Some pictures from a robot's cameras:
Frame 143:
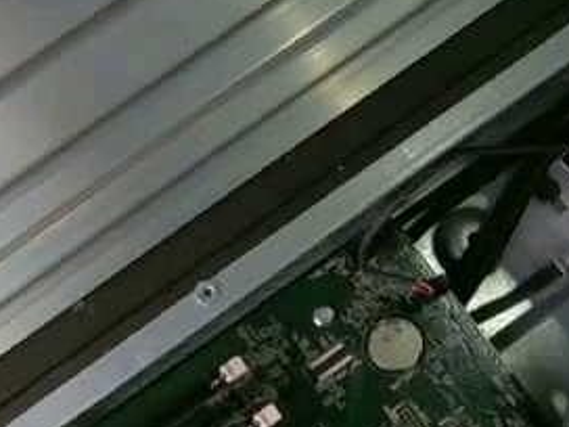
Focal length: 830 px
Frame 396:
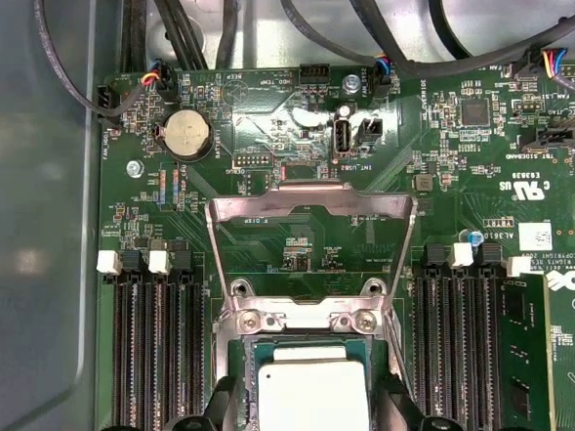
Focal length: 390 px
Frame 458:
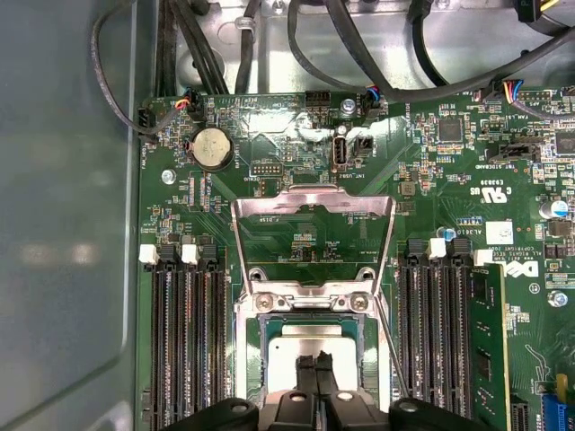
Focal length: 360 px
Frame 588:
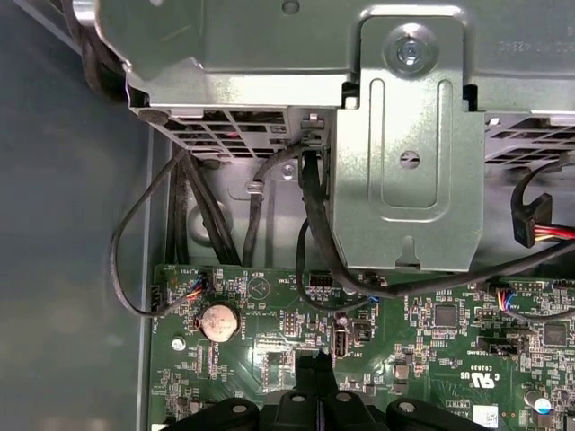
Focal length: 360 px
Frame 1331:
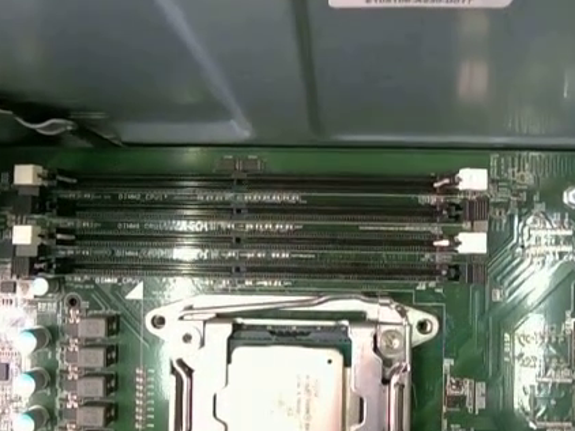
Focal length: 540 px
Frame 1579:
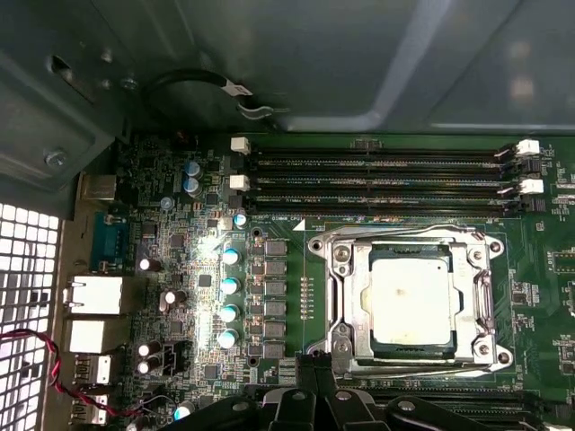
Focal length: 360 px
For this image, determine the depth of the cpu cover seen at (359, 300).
Roughly 7.0 in from the viewpoint.

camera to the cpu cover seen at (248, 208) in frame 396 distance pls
Looks like 6.4 in.

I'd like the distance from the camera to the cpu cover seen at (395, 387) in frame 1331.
Roughly 7.0 in from the viewpoint.

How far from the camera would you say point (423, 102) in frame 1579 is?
Its depth is about 6.6 in.

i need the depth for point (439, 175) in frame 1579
Estimated at 7.5 in.

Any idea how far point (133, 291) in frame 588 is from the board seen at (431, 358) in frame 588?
Around 6.4 in, point to point.

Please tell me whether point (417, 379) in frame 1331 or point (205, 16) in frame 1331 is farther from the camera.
Point (417, 379) in frame 1331 is further.

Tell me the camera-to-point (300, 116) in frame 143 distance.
Roughly 14.2 in.

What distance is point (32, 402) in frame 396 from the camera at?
I'd say 4.9 in.

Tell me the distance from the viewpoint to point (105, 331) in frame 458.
6.3 in.

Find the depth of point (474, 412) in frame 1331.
Approximately 7.2 in.

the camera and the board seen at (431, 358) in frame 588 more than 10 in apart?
no

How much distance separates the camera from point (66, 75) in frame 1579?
Approximately 4.6 in.

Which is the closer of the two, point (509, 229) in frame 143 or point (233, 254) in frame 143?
point (233, 254) in frame 143

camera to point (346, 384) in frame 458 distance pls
Approximately 6.6 in.

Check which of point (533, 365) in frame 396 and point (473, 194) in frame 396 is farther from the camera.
Point (473, 194) in frame 396 is more distant.

